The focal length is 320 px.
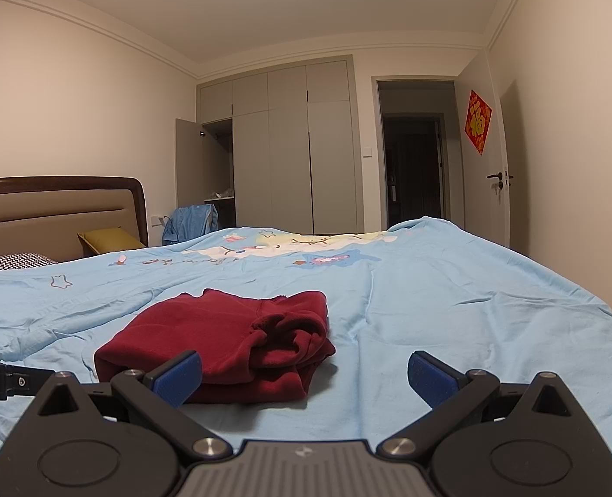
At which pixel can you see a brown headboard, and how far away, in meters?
(50, 209), 1.509 meters

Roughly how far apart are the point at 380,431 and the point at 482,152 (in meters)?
2.606

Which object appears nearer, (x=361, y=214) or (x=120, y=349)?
(x=120, y=349)

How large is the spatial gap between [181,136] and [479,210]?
3004mm

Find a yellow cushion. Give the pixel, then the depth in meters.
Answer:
(108, 240), 1.776 meters

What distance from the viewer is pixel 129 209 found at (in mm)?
2192

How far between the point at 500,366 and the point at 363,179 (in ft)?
9.277

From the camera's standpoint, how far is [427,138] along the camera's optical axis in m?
4.214

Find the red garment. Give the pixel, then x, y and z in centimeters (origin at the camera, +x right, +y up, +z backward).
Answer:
(224, 339), at (-8.1, -8.9, -30.0)

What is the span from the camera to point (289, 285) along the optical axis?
684mm

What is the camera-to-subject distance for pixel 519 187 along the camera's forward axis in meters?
2.264

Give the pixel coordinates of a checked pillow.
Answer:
[17, 261]

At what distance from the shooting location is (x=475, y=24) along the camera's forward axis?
2.266m

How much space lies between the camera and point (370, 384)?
28.4 cm

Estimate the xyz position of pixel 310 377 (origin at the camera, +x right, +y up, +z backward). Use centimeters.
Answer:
(0.4, -12.2, -28.8)

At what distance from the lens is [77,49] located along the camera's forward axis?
171.3 cm

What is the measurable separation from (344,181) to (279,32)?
1.751 meters

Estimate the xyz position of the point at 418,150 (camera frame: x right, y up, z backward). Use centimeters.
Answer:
(160.2, 142.7, -428.9)

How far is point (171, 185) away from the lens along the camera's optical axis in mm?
3036

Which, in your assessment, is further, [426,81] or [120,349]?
[426,81]

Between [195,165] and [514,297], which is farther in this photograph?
[195,165]

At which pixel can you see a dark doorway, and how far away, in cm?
(415, 166), 434.4 cm
